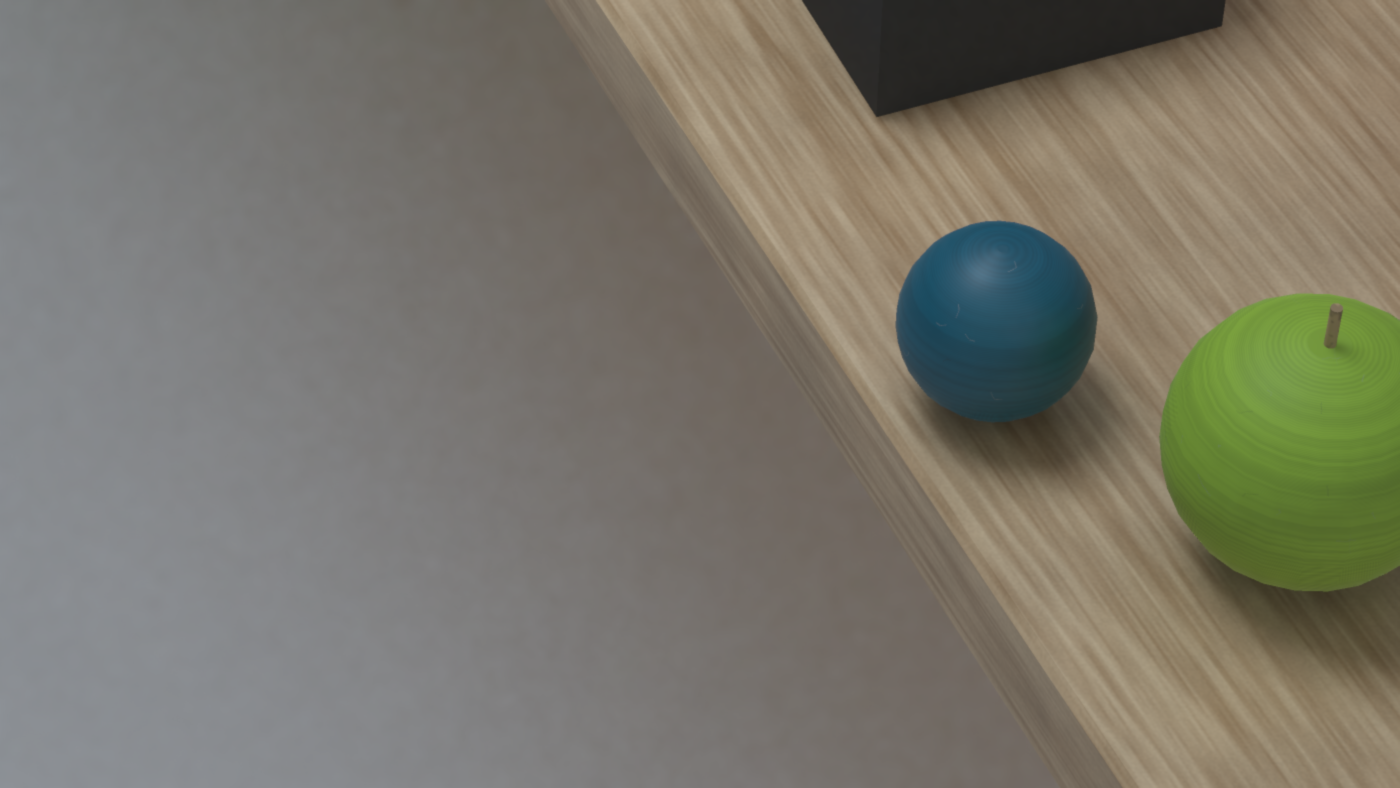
line length pixel (1271, 97) to the ball at (996, 321) (centimetres)	13.9
the ball at (996, 321) vs pixel (1256, 66) farther	pixel (1256, 66)
depth excess of pixel (171, 468) over pixel (1395, 535) (centimetres)	89.0
farthest of pixel (242, 671) and pixel (1318, 243)	pixel (242, 671)
